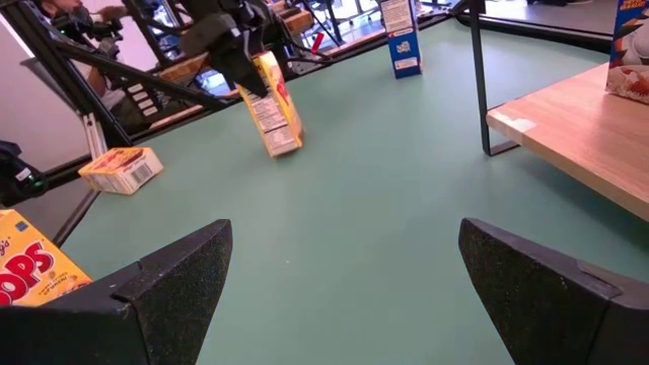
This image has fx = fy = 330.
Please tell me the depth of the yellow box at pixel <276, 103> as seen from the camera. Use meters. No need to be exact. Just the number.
0.40
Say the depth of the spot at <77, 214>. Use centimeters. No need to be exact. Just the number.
52
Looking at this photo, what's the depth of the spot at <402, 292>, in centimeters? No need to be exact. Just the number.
23
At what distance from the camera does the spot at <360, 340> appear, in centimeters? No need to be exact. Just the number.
21
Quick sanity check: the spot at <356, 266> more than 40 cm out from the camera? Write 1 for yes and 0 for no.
0
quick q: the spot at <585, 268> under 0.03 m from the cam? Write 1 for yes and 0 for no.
0
